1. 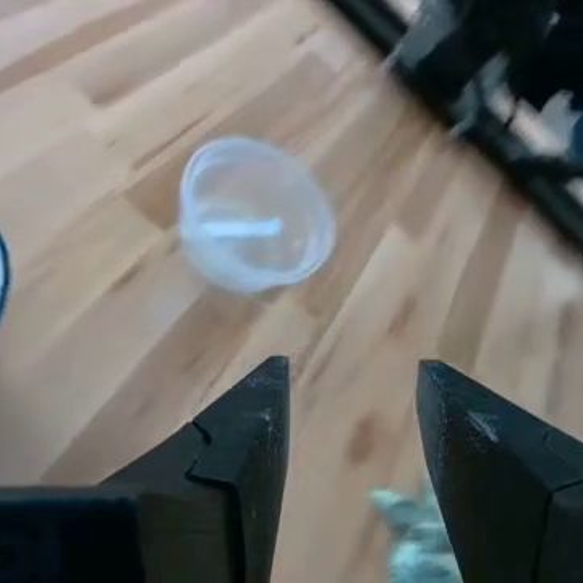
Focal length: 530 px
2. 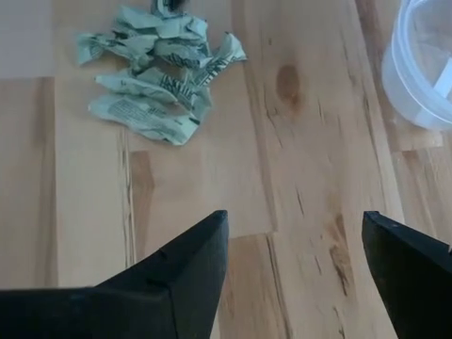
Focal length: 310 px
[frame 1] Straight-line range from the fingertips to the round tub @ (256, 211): 311mm.
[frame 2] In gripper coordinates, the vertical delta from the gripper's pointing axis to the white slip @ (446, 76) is 41mm up.
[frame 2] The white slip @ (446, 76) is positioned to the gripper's right.
